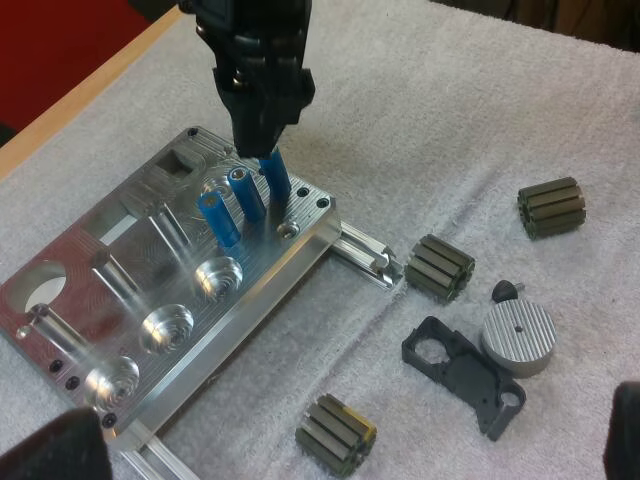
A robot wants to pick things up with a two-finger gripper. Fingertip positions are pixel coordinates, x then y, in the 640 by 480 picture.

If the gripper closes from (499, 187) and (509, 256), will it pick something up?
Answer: No

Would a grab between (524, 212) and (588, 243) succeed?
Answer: No

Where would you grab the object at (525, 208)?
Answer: [[509, 222], [590, 207]]

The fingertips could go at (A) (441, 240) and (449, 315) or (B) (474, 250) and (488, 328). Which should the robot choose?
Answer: A

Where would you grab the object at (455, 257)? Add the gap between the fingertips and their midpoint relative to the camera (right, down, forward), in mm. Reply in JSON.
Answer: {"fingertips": [[403, 258], [475, 296]], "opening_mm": 65, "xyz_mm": [82, 20, 469]}

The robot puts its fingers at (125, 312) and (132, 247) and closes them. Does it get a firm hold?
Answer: Yes

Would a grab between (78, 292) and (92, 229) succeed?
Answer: No

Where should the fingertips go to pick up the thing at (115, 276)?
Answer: [[97, 300], [140, 264]]

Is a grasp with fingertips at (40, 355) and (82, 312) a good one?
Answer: Yes

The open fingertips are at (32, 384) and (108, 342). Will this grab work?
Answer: No

